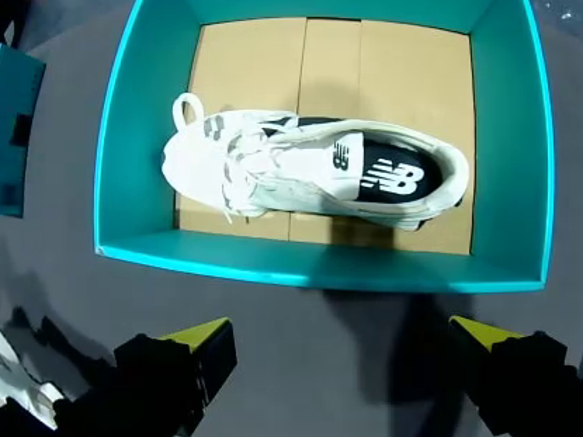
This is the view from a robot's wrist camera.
[request] Next, the distance between the white logo at (398, 181) and pixel (453, 430). [cm]
[reply] approx. 37.7 cm
[request] Tell me how far into the scene the white logo at (398, 181) sits, measured from the camera. [cm]
[reply] approx. 26.1 cm
[request] In this picture, how far from the camera is the boxed shoe at (308, 167), in cm?
[reply] approx. 22.7 cm
[request] Which is nearest the camera out of pixel (337, 156) and pixel (205, 225)?
[reply] pixel (337, 156)
[request] What distance separates the boxed shoe at (308, 167) from pixel (505, 129), in cm?
[reply] approx. 19.9 cm
